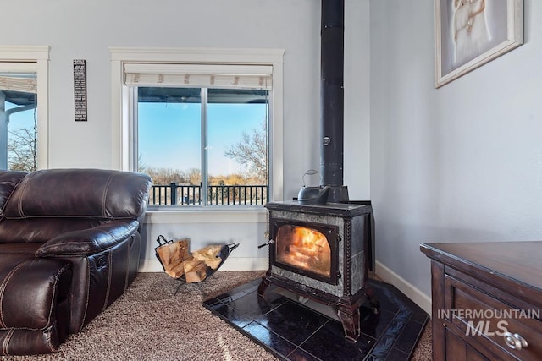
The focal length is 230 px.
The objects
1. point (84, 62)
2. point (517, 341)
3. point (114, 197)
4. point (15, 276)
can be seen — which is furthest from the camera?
point (84, 62)

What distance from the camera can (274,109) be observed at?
2352 mm

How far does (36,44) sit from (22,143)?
103 cm

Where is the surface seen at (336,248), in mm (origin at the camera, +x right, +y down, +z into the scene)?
(391, 403, 1354)

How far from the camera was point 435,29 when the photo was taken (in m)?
1.47

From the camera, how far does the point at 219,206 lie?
2.53 metres

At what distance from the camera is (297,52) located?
92.4 inches

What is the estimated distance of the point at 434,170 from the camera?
1.53 metres

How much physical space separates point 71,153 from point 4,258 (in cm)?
130

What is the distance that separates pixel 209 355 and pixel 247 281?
0.87 metres

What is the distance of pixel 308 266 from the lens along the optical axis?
1.51 meters

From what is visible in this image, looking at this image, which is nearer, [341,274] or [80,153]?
[341,274]

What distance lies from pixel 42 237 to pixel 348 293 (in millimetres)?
2268

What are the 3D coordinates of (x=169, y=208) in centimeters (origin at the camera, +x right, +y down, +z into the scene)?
(-110, 30, 246)

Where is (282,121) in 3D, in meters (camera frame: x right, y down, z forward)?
(0.12, -0.61, 2.35)

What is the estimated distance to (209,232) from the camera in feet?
7.65

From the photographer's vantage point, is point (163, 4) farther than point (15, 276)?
Yes

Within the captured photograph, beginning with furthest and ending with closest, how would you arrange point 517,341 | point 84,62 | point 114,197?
1. point 84,62
2. point 114,197
3. point 517,341

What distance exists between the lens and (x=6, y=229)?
177 centimetres

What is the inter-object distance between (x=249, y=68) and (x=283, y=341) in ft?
7.74

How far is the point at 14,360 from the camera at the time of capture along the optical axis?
3.89ft

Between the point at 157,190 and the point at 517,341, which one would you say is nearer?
the point at 517,341

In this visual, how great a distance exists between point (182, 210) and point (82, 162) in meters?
1.09
